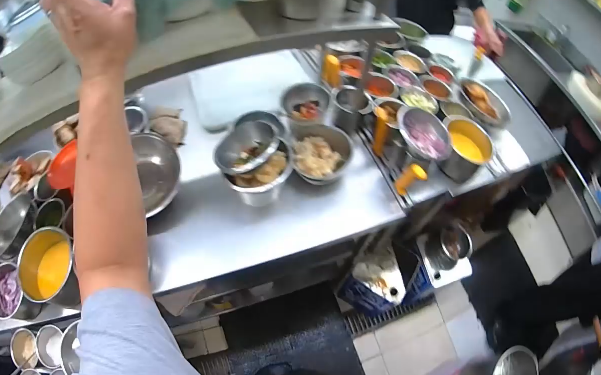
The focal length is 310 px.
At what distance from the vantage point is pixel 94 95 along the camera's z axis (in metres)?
0.244

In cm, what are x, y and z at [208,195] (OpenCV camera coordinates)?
(-23.8, 1.9, 77.8)

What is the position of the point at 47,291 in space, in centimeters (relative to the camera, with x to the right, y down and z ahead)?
(-62.1, 24.4, 53.9)

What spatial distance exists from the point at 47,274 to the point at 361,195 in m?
0.890

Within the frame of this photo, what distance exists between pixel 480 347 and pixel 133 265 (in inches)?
68.87

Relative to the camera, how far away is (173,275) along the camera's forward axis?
71.3 centimetres

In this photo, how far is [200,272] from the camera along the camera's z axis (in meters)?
0.734

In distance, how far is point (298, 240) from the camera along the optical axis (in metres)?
0.803

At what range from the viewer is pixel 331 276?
4.682 feet

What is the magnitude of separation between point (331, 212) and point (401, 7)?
1.438 m

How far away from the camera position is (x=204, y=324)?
1349mm

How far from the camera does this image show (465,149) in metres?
0.843

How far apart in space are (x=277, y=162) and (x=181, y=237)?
1.027ft

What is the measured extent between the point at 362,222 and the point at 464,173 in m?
0.380

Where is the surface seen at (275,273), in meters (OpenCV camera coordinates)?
(-0.099, 0.354, 1.239)

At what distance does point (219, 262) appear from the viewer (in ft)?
2.466

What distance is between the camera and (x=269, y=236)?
796 millimetres
